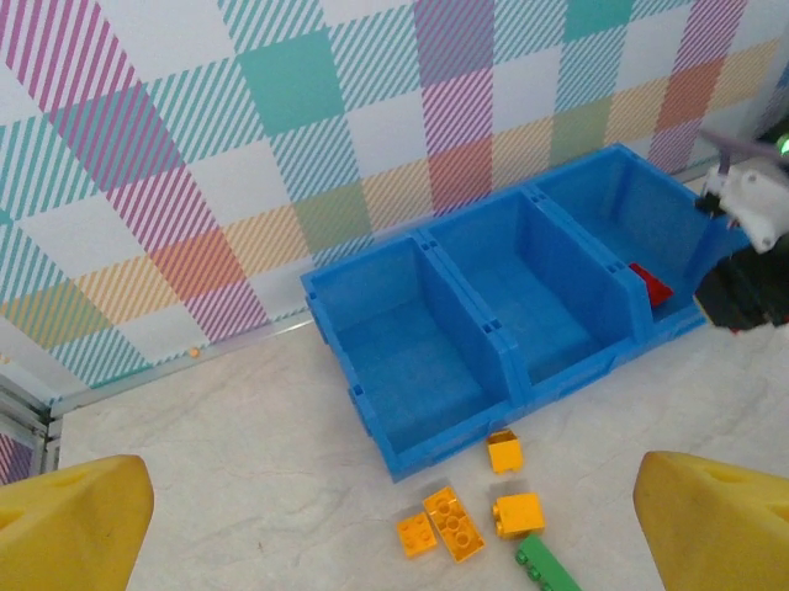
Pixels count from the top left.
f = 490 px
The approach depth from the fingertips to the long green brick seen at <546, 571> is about 7.9 in.
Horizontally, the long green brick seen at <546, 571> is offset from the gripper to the right.
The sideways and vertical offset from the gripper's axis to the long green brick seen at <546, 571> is 5.4 in to the right and 12.8 in down.
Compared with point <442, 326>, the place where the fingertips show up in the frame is lower.
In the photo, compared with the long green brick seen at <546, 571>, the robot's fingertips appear higher.
